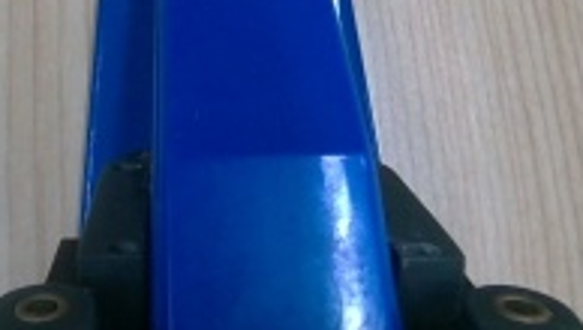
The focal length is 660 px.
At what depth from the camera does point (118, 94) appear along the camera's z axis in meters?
0.121

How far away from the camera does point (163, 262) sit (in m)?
0.072

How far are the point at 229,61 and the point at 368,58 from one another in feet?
0.209

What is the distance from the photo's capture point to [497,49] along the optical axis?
0.148 meters

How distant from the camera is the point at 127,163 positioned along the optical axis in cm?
9.7

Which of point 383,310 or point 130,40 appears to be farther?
point 130,40

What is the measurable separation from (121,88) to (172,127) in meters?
0.047

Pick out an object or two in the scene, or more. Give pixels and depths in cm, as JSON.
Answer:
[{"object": "glossy blue stapler", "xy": [262, 187], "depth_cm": 7.7}]

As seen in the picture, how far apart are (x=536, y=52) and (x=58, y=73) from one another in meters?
0.102

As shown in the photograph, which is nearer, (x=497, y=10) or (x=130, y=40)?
(x=130, y=40)

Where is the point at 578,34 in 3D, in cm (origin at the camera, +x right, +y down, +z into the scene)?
(6.1, -2.8, 15.2)

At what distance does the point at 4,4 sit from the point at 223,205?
9.0 centimetres

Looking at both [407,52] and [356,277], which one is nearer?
[356,277]

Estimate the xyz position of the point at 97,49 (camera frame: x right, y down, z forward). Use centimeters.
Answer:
(-4.0, -2.4, 13.1)

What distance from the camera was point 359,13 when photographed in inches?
5.76

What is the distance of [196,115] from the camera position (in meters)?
0.081

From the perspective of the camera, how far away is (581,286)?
13.5 centimetres

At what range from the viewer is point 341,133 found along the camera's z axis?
0.268ft
